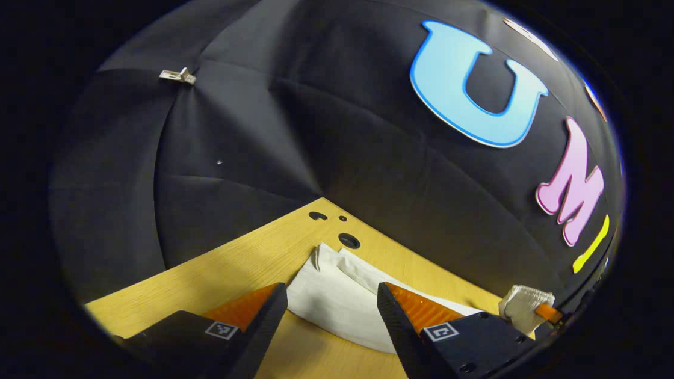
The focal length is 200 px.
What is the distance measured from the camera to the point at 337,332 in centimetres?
16.6

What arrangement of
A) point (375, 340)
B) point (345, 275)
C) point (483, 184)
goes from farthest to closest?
1. point (483, 184)
2. point (345, 275)
3. point (375, 340)

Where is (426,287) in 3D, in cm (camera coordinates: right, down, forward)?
(20.3, 24.6, 34.8)

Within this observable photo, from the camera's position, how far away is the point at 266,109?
44.2cm

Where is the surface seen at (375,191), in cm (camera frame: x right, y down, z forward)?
(9.5, 0.4, 47.3)

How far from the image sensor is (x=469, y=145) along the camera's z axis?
1.035 ft

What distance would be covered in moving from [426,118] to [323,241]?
35.0 centimetres

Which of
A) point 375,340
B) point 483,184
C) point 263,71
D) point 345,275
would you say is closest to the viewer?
point 375,340

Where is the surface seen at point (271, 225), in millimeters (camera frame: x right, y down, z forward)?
(-120, 73, 332)

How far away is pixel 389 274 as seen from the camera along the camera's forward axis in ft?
1.14

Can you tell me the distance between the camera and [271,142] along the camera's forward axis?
480mm

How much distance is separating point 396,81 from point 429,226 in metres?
0.39

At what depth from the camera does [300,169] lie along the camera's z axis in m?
0.53

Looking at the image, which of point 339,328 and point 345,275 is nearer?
point 339,328

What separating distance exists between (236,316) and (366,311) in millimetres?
201

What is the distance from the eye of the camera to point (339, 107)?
0.41 metres

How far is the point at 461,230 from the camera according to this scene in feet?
1.30

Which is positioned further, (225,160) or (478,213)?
(225,160)

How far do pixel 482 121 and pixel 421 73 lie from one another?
0.17 metres

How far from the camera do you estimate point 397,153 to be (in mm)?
400

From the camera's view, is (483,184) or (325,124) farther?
(325,124)

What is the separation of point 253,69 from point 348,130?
340mm

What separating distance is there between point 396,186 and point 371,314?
31.9cm
